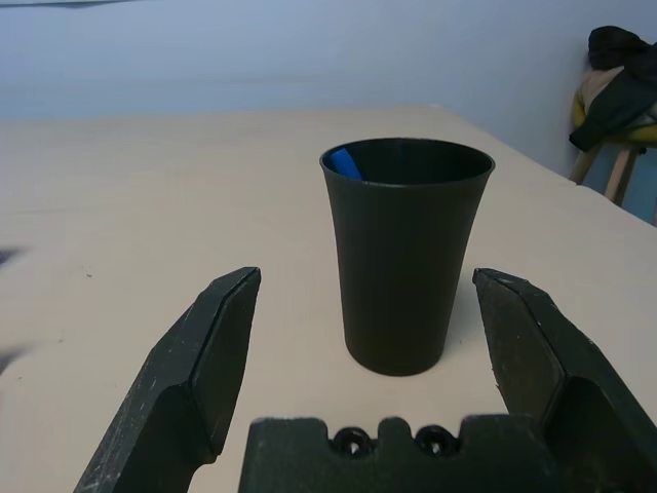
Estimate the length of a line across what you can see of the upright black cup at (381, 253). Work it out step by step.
Physical size ≈ 13.2 cm
Edge pixels: (353, 355), (414, 139)
Size in the image = √((414 − 353)² + (355 − 139)²) = 224 px
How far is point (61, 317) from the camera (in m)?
0.285
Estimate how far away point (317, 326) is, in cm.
27.3
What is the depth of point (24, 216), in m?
0.447
